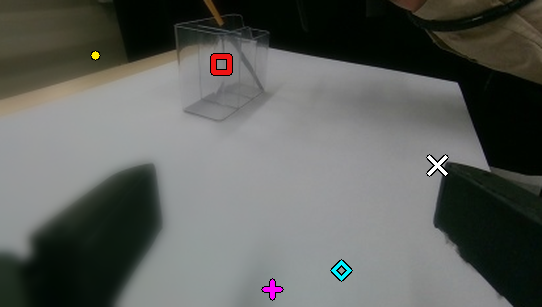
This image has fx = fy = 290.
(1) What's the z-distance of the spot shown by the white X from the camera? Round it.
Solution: approximately 30 cm
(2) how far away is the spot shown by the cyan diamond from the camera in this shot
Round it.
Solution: approximately 19 cm
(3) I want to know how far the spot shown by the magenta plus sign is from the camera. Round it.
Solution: approximately 17 cm
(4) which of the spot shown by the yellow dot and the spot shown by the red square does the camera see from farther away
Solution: the spot shown by the yellow dot
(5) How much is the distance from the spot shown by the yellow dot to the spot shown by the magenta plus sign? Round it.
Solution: approximately 177 cm
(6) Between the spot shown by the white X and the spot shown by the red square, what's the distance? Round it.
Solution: approximately 26 cm
